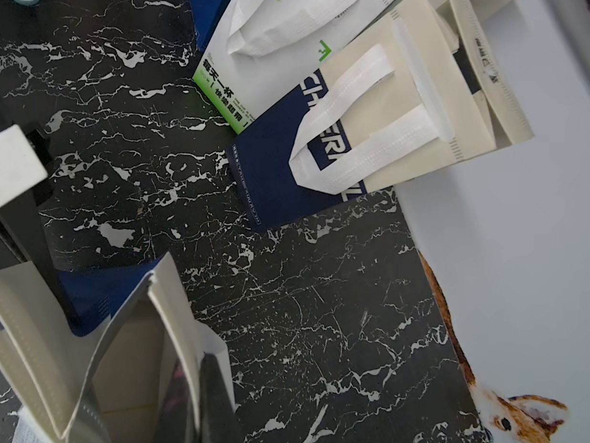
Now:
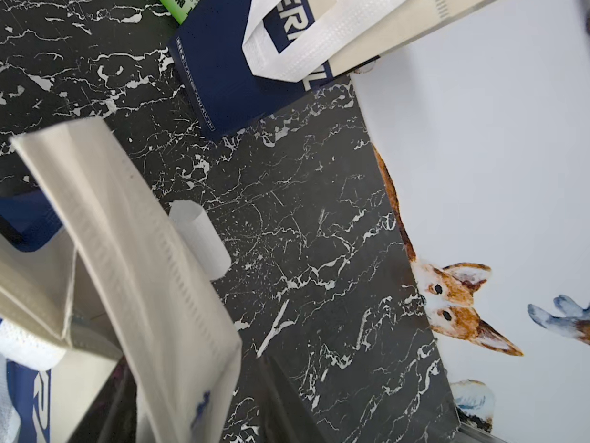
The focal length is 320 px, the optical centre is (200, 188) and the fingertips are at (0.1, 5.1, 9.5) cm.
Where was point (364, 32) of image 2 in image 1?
[392, 162]
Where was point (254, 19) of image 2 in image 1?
[300, 143]
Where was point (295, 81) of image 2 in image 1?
[333, 194]
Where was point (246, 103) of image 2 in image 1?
[290, 207]
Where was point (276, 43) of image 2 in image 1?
[318, 162]
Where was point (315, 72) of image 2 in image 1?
[352, 188]
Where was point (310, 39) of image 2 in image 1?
[347, 163]
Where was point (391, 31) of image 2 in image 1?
[415, 164]
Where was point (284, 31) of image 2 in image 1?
[325, 152]
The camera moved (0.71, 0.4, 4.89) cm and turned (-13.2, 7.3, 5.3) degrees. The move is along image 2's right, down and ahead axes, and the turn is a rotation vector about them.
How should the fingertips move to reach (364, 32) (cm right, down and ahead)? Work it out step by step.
Same point in image 1: (392, 162)
Lens distortion: small, but non-square pixels can throw off triangulation
Depth by eye ≈ 21.2 cm
Right of the camera ≈ 10.9 cm
Down from the camera ≈ -9.7 cm
From the fingertips = (right, down, depth) - fingertips = (10.9, -9.7, 21.2) - (0.1, 5.1, 9.5) = (10.8, -14.8, 11.7) cm
Between the fingers? no
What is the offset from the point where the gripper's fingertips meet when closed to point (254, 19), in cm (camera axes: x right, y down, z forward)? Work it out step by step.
Same point in image 1: (300, 143)
Lens distortion: small, but non-square pixels can throw off triangulation
Depth by eye ≈ 24.1 cm
Right of the camera ≈ 4.1 cm
Down from the camera ≈ -11.8 cm
From the fingertips = (right, down, depth) - fingertips = (4.1, -11.8, 24.1) - (0.1, 5.1, 9.5) = (4.0, -16.9, 14.6) cm
Between the fingers? no
